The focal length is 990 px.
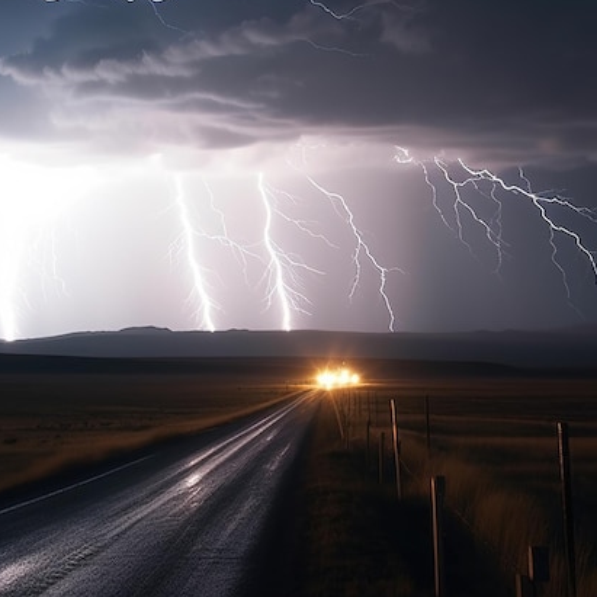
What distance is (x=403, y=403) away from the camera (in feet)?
234

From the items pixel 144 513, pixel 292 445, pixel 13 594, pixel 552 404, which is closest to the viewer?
pixel 13 594

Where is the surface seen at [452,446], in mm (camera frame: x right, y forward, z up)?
(4751, 31211, -4588)

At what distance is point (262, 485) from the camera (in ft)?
68.1

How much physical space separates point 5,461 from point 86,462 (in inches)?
145

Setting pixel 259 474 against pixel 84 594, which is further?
pixel 259 474

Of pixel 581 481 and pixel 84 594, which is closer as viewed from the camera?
pixel 84 594

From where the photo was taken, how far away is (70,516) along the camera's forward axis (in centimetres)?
1609

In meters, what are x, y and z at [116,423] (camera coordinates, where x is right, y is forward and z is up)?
(-9.68, 52.55, -6.67)

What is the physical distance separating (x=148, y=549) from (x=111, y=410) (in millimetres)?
57932

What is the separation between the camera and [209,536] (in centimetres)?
1421

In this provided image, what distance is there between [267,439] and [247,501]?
17094mm

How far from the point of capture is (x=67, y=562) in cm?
1195

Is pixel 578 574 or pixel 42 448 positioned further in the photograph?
pixel 42 448

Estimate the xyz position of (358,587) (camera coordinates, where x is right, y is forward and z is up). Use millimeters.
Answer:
(615, 10503, -3017)

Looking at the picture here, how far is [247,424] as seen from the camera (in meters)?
45.2

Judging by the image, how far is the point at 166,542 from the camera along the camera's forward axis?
1362cm

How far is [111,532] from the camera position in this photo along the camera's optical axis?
47.3 feet

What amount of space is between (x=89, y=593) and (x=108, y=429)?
36.8m

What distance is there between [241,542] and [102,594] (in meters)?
3.62

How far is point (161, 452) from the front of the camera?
99.8 feet

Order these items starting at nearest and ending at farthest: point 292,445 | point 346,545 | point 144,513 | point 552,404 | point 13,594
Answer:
point 13,594 < point 346,545 < point 144,513 < point 292,445 < point 552,404

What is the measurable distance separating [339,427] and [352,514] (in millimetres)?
25724
